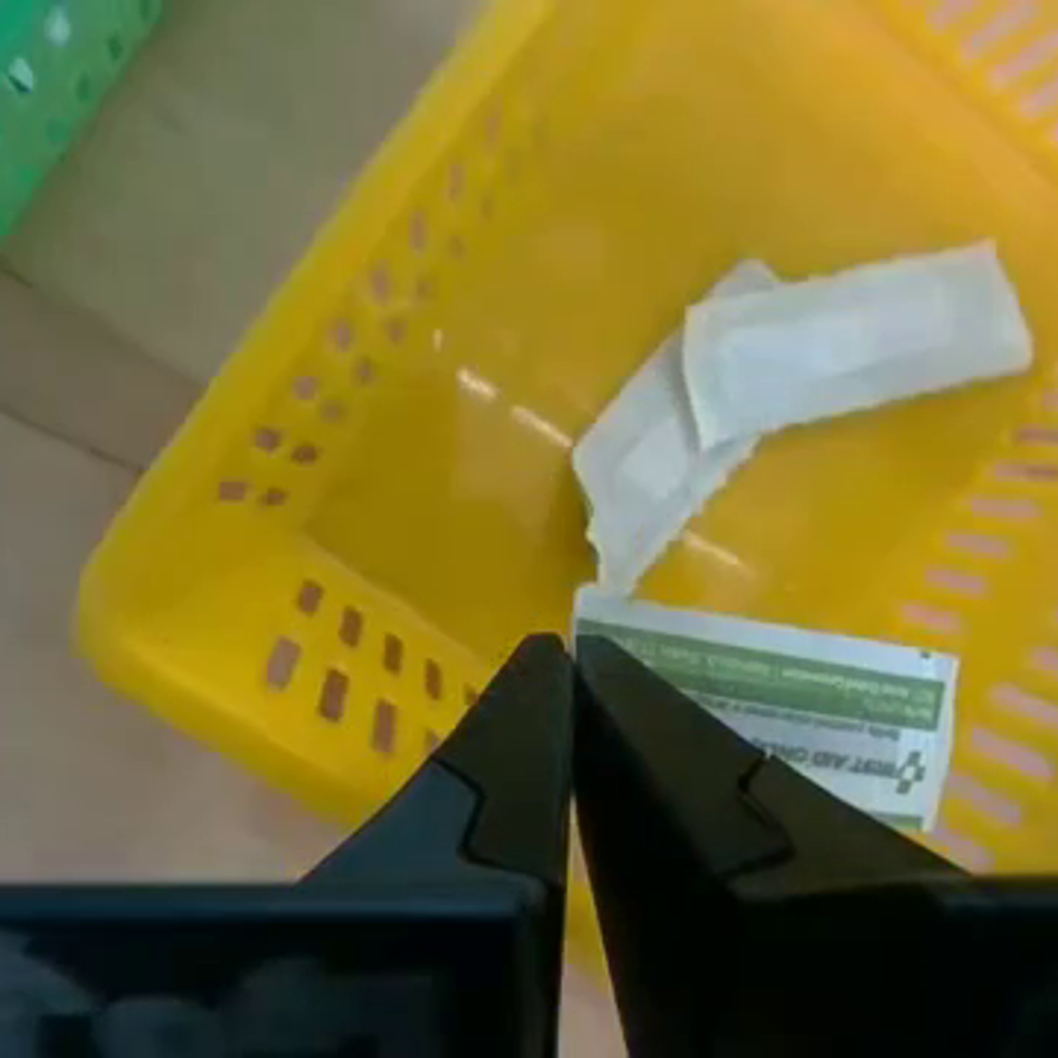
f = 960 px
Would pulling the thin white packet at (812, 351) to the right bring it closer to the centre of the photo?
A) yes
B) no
B
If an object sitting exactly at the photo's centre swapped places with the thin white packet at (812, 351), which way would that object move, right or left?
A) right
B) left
A
